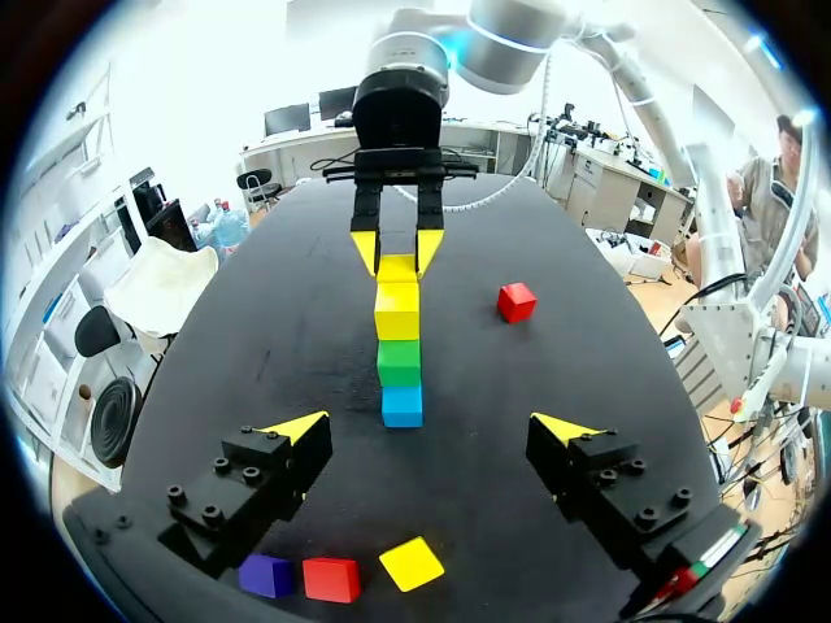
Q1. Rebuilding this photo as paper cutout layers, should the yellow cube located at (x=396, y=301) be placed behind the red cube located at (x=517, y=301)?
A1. no

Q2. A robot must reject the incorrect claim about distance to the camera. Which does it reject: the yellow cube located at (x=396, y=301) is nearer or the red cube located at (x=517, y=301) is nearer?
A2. the red cube is nearer

